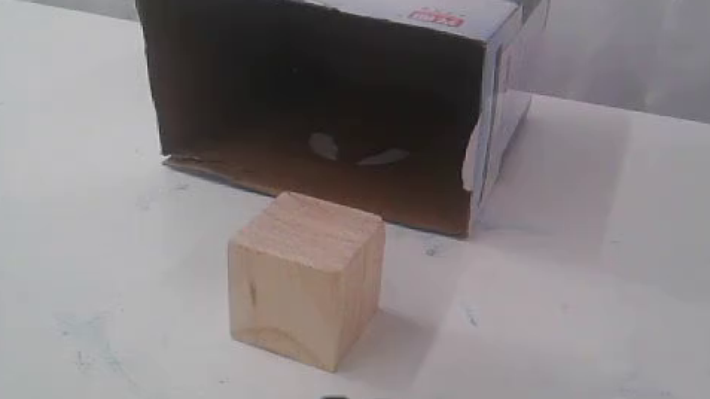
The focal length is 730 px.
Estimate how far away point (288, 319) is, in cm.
35.6
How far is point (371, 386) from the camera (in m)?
0.356
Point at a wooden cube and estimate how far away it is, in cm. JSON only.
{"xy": [307, 261], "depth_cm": 33.7}
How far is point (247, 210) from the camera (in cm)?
48.7
